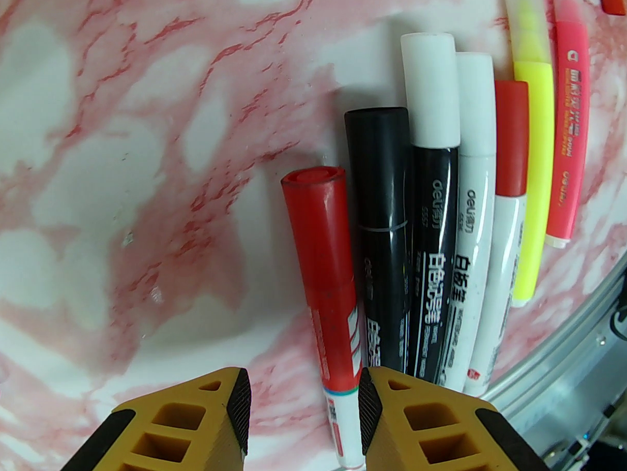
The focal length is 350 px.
Which direction in the camera image, right or left, would you advise sending the gripper so it ends up nearer the pink highlighter located at 569,148?
A. right B. left
A
Suppose the robot wants the yellow highlighter located at 532,148 to leave its view as fast as possible. Should it rotate the camera right or left?
A. right B. left
B
Taking max over x of the image's centre point and the white cap located at 430,93, which would be picked, the object or the centre?
A. the object B. the centre
A
If the arm on the image's right takes whichever of the two is further right, which does it take, the yellow highlighter located at 532,148 or the white cap located at 430,93?
A. the white cap B. the yellow highlighter
B
